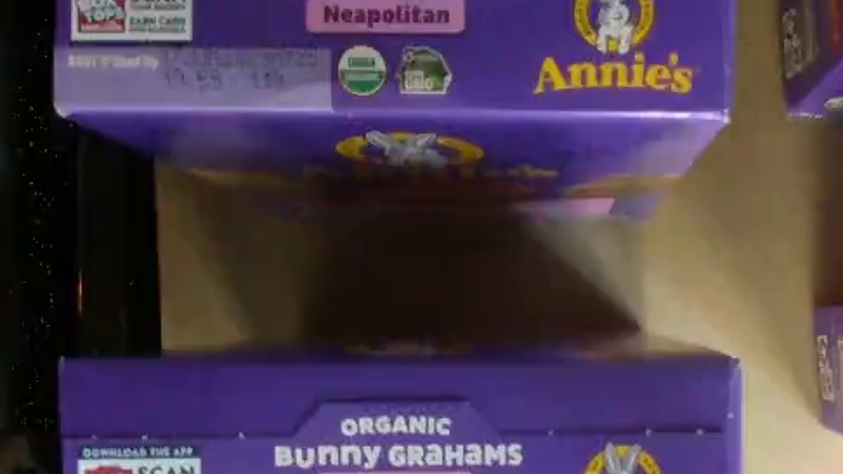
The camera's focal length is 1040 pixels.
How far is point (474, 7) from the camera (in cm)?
20.8
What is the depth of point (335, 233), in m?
0.413
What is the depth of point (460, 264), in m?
0.411
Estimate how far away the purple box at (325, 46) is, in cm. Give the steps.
Actual size ≈ 13.5 cm
Endpoints: (58, 41), (731, 56)
Size in pixels = √((731 - 58)² + (56 - 41)²) = 673 px
Distance from the camera = focal length · actual size / size in pixels = 1040 · 13.5 / 673 = 20.9 cm
